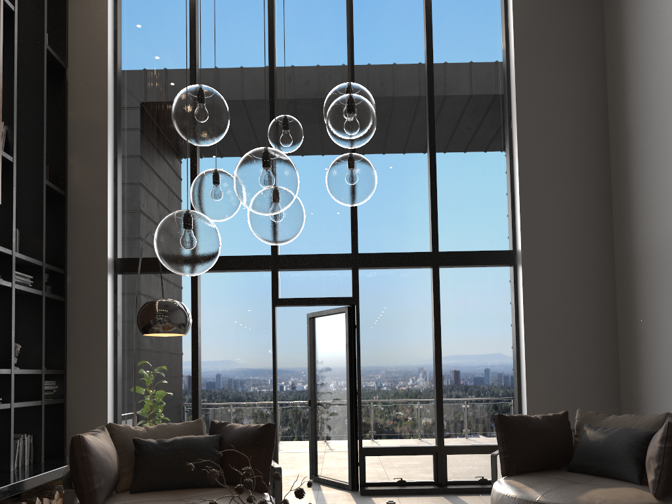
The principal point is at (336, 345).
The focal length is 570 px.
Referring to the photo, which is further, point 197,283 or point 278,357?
point 278,357

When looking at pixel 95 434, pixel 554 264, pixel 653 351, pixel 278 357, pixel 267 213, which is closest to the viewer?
pixel 267 213

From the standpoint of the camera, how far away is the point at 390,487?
5900 mm

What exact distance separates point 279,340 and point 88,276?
17.8m

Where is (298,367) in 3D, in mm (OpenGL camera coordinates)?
(-1524, -890, -23606)

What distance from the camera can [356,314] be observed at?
614 centimetres

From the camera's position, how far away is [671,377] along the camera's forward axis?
4954mm

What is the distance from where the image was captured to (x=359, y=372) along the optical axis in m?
6.04

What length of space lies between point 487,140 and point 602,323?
2.32m

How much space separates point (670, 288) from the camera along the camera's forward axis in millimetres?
4937

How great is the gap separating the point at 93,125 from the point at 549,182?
15.8ft

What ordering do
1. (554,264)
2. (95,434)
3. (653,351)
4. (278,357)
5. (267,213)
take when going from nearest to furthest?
(267,213) → (95,434) → (653,351) → (554,264) → (278,357)

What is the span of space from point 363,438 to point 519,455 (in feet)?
6.27

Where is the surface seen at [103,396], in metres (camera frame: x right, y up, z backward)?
(-2.38, -0.52, -5.89)

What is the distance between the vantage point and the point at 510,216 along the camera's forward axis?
6.16 metres

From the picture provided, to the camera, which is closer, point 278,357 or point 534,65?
point 534,65

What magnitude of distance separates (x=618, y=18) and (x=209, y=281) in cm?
495

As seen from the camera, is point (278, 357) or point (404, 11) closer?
point (404, 11)

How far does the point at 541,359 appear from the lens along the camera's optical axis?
5.87 metres

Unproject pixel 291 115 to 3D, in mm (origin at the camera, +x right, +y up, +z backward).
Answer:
(-486, 2525, -6296)

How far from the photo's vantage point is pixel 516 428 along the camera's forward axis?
4.67m

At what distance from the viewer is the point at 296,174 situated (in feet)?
6.77

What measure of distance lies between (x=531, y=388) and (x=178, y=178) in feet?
14.3
